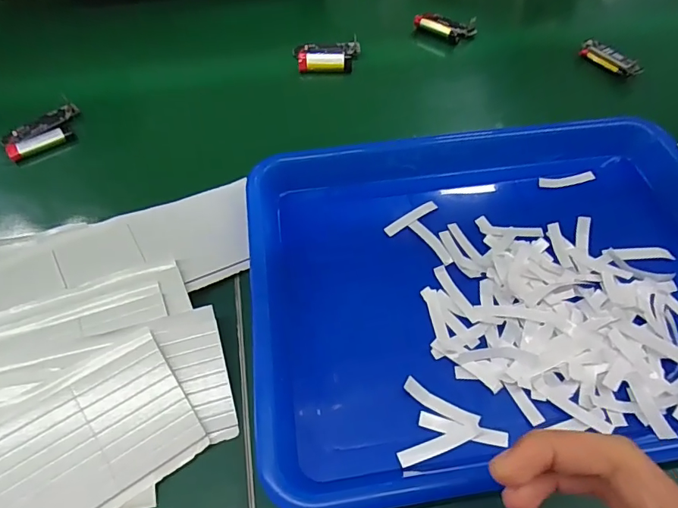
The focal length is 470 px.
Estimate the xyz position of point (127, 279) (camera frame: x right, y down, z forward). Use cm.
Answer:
(-13.7, 1.6, 30.2)

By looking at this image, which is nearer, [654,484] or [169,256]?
[654,484]

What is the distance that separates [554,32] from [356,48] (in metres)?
0.481

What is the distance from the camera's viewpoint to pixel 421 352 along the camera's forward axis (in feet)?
0.952

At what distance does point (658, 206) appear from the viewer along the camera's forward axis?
1.184ft

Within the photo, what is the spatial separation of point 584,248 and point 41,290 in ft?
1.199

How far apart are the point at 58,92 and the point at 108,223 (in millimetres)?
764

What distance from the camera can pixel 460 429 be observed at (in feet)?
0.854

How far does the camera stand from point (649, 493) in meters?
0.167

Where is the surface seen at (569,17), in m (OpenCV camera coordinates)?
(0.383, -0.393, 0.776)

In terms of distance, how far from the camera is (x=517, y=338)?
0.962ft

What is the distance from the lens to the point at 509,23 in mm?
800

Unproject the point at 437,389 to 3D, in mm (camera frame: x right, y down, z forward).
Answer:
(58, 80, 276)

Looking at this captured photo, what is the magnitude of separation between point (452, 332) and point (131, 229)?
0.754 feet

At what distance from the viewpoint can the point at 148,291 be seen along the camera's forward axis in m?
0.298

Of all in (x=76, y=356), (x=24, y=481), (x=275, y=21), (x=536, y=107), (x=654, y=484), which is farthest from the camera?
(x=275, y=21)

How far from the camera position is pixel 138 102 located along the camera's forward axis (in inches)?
39.50

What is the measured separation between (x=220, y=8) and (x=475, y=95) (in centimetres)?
55.5

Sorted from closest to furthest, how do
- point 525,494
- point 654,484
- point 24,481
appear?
point 654,484 → point 525,494 → point 24,481

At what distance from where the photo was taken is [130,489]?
246 millimetres

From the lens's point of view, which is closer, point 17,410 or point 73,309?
point 17,410

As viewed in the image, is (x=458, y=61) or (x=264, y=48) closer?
(x=458, y=61)

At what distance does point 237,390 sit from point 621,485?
19.7 centimetres
